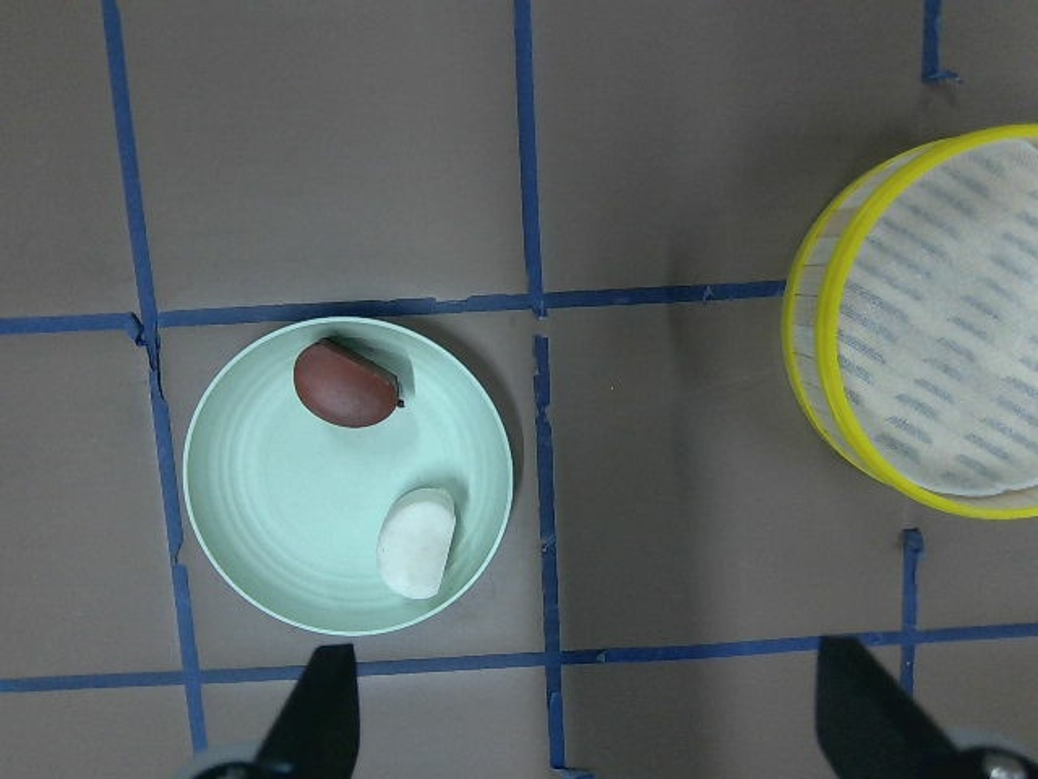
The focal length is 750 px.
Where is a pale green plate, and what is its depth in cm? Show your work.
Pixel: (289, 494)
Edges: (184, 477), (511, 477)
Size in the image = 511 - 184 = 327 px
Physical size: about 20.0 cm
Distance from the camera = focal length * physical size / size in the image = 750 * 20.0 / 327 = 45.9 cm
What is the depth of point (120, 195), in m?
0.458
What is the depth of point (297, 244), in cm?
46.5
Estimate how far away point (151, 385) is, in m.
0.476
